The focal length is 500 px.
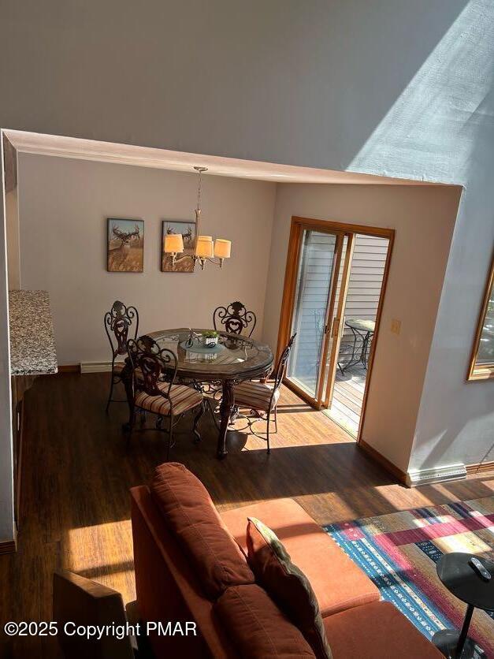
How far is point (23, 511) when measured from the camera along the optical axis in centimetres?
351

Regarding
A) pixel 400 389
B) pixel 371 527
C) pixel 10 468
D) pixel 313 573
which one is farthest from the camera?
pixel 400 389

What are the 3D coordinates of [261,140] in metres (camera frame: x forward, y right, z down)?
(2.94, 0.08, -1.11)

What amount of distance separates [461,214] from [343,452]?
2401 millimetres

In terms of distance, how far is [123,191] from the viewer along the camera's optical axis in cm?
587

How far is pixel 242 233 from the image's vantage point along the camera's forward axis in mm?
6617

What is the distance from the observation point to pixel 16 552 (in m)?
3.12

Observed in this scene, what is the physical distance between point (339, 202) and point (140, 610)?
4163 millimetres

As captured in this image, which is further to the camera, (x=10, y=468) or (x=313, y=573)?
(x=10, y=468)

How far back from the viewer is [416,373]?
4234mm

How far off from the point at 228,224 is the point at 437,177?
11.0 ft

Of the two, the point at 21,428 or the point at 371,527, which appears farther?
the point at 21,428

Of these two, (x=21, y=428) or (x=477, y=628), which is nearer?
(x=477, y=628)

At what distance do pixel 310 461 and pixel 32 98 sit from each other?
358 centimetres

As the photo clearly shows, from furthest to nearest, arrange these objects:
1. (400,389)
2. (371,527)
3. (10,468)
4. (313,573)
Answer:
1. (400,389)
2. (371,527)
3. (10,468)
4. (313,573)

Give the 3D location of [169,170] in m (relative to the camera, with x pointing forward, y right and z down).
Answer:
(5.97, -0.92, -1.89)

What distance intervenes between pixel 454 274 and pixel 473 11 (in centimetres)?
180

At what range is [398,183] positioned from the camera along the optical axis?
396 centimetres

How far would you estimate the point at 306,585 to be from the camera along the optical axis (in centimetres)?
185

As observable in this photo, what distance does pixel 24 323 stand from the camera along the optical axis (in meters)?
3.58

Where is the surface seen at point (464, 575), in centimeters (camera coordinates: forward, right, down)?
(257, 112, 127)

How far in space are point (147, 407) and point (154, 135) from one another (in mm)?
2412

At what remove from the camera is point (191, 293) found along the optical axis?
6.55 m
